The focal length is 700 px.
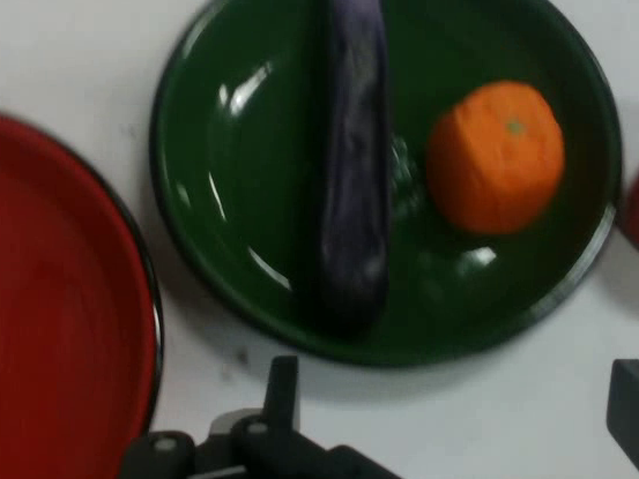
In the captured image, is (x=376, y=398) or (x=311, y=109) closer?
(x=376, y=398)

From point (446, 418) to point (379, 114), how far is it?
0.464 ft

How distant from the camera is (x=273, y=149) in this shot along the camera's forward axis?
355mm

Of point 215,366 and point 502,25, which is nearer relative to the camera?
point 215,366

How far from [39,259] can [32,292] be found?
0.052 feet

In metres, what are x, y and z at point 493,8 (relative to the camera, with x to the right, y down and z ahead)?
(0.092, -0.121, 0.370)

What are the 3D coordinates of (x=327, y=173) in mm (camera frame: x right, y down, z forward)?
(4, -30, 314)

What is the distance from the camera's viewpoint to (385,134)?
31.8 centimetres

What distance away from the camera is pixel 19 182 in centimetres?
33.1

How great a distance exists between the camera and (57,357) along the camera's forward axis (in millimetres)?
318

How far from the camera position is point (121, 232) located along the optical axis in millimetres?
305

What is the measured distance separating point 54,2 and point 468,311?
273 mm

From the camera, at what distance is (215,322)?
0.329 meters

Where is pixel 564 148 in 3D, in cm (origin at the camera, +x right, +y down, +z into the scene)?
(12.1, -4.5, 34.6)

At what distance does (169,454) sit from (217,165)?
24.3 cm

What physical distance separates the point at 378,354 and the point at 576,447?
0.104 m

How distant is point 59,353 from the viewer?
12.54 inches

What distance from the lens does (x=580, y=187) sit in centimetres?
33.4

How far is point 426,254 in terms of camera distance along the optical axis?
0.337 metres

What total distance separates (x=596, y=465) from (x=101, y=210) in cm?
24.6

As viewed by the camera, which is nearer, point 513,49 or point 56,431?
point 56,431
